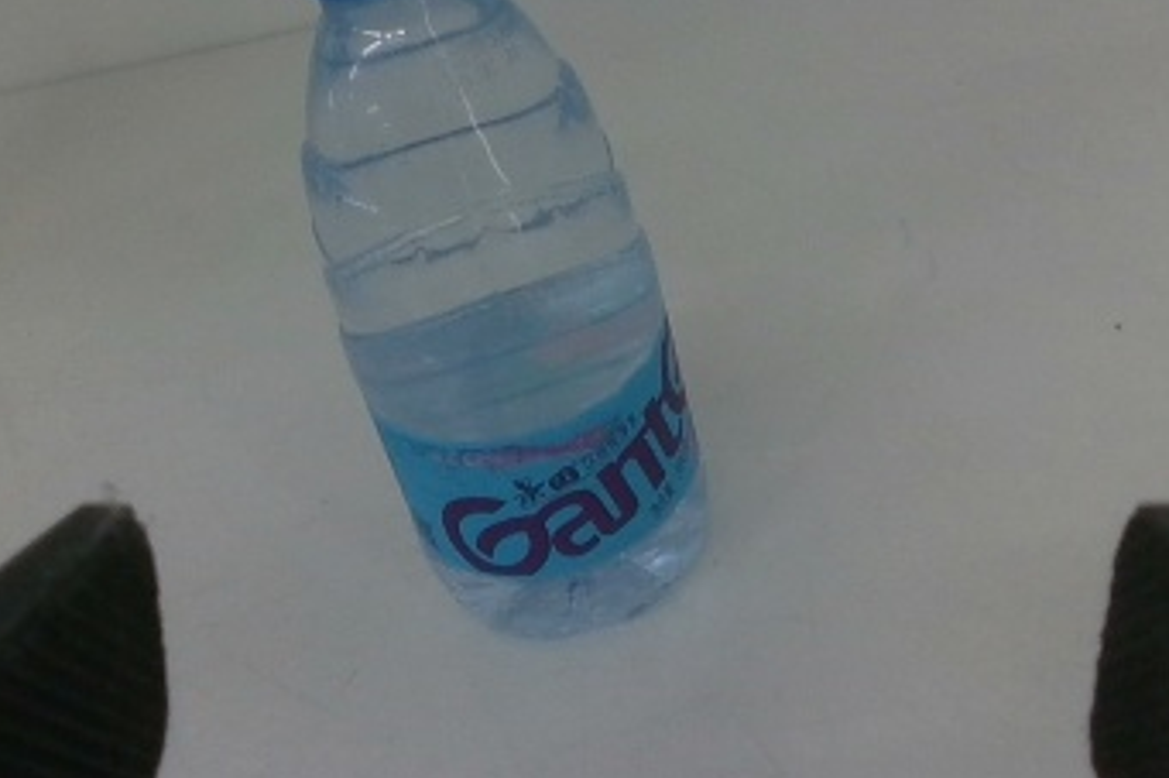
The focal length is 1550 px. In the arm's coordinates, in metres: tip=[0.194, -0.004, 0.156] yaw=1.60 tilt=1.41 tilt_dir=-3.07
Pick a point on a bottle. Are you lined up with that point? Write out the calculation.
Bottle: pixel (485, 245)
Going straight down, the gripper lands: below the image
Error right in the image ≈ -0.030 m
Error up in the image ≈ 0.155 m
Image right, in the arm's axes = (cos(yaw), sin(yaw)) = (cos(1.60), sin(1.60)) = (-0.029, 1.000)
Image up, in the arm's axes = (-sin(yaw), cos(yaw)) = (-1.000, -0.029)
Move = error right · image right + error up · image up = -0.030 · (-0.029, 1.000) + 0.155 · (-1.000, -0.029) = (-0.154, -0.034) m
Target = tip + move = (0.194, -0.004) + (-0.154, -0.034) = (0.040, -0.038) m
Distance to move = √((-0.154)² + (-0.034)²) = 0.158 m
Lined up (within 0.02 m)? 0.158 ≥ 0.02, so no
